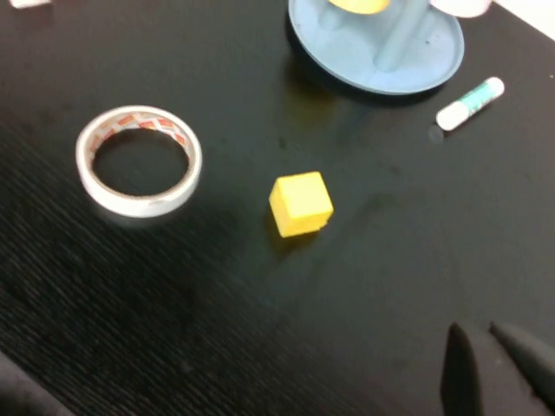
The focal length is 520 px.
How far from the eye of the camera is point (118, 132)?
1.329 ft

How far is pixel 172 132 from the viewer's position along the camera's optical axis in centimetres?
40.7

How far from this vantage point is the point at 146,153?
1.325 feet

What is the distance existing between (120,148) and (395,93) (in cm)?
25.2

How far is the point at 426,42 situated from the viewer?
52.6cm

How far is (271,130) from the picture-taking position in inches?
17.34

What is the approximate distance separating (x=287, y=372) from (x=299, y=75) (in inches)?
10.27

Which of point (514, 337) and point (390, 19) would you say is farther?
point (390, 19)

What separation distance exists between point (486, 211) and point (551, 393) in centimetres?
39.3

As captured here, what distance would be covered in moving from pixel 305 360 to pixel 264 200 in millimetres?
125

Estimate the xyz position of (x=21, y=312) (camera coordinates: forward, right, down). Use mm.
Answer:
(334, -158, 62)

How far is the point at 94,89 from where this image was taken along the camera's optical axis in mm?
419

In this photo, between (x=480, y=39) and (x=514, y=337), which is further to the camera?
(x=480, y=39)

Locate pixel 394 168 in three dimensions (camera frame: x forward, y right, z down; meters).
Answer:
(0.452, 0.107, -0.040)

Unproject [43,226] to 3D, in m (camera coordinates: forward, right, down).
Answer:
(0.362, -0.155, 0.008)

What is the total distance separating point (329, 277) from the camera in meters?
0.394

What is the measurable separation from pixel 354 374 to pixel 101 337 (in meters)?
0.172

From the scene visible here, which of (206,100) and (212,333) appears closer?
(212,333)

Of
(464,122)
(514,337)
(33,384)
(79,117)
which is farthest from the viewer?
(464,122)

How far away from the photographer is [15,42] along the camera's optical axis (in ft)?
1.385

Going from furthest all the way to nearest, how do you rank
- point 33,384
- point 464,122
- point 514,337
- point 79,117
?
point 464,122
point 79,117
point 33,384
point 514,337

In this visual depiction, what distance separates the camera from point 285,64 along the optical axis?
47.6cm

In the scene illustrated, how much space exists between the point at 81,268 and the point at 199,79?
189mm
